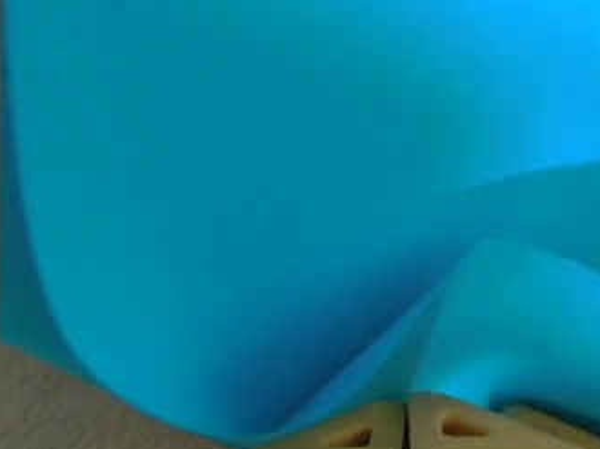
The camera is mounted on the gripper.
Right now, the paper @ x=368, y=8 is 0.060 meters from the gripper tips.
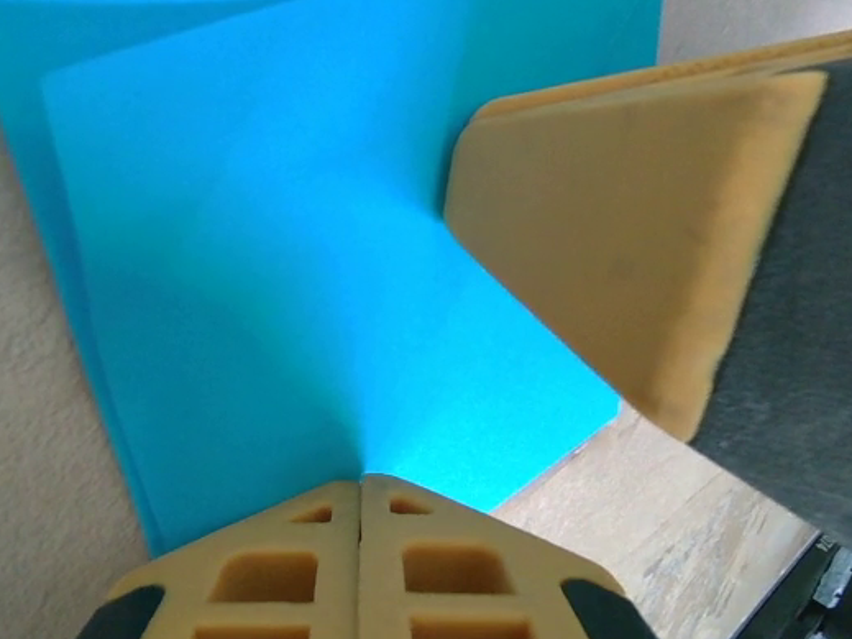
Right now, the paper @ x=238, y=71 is 0.063 meters from the gripper tips.
